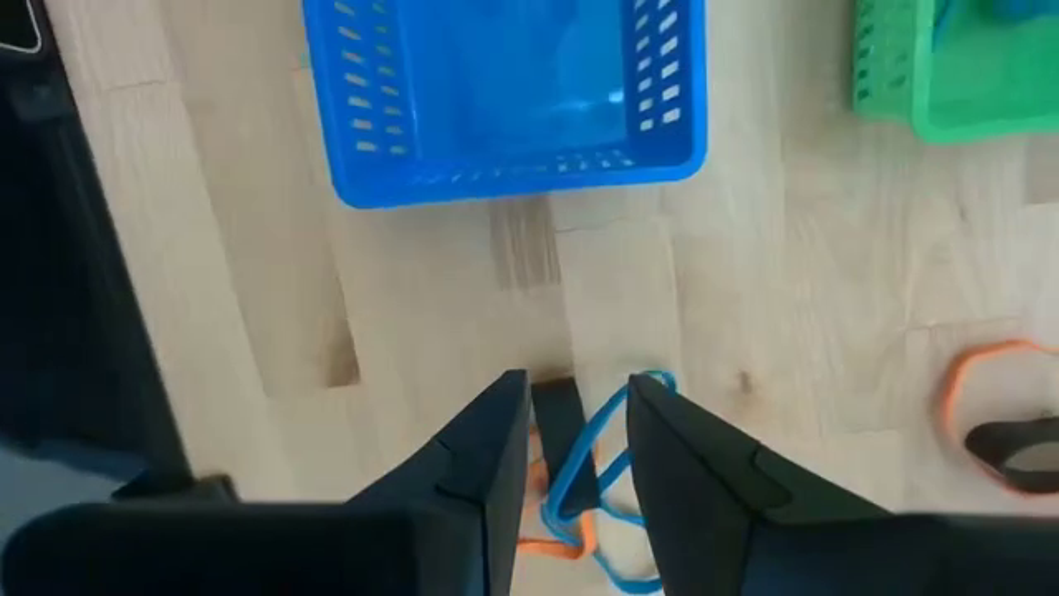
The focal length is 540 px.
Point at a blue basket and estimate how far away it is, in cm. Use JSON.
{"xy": [493, 98], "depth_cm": 21.0}
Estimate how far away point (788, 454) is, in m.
0.239
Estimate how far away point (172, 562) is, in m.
0.035
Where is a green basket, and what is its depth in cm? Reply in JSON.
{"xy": [972, 88], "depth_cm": 20.2}
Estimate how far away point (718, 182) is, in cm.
21.5
